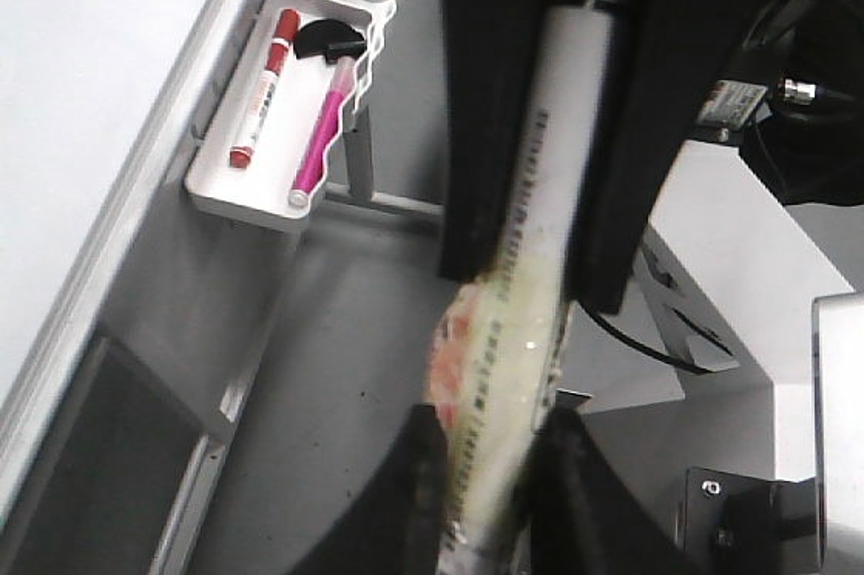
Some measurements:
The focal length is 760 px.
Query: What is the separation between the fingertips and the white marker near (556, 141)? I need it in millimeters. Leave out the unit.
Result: 50
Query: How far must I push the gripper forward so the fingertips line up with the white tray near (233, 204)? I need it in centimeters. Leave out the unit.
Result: 39.1
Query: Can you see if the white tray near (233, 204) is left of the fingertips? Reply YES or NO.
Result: YES
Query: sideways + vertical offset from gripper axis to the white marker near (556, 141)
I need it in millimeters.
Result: right 9 / up 49
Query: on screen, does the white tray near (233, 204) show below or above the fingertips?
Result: above
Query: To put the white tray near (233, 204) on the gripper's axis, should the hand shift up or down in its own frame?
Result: down
